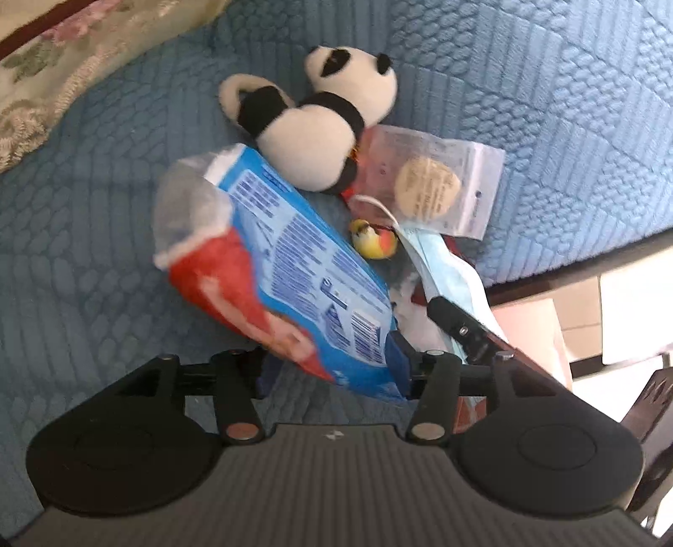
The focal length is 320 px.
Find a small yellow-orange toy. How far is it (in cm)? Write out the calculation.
Location: (374, 244)
Opposite edges: (350, 234), (396, 250)
Span in the image = √((396 − 350)² + (250 − 234)²) = 49 px
Actual span ≈ 3.8 cm
Distance = focal length × actual span / span in the image = 320 × 3.8 / 49 = 24.8 cm
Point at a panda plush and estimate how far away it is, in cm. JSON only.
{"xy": [320, 126], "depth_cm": 17.3}
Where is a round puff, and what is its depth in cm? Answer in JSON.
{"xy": [429, 181], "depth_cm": 22.8}
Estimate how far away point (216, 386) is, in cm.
7.8
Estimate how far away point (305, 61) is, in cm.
19.7
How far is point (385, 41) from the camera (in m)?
0.178
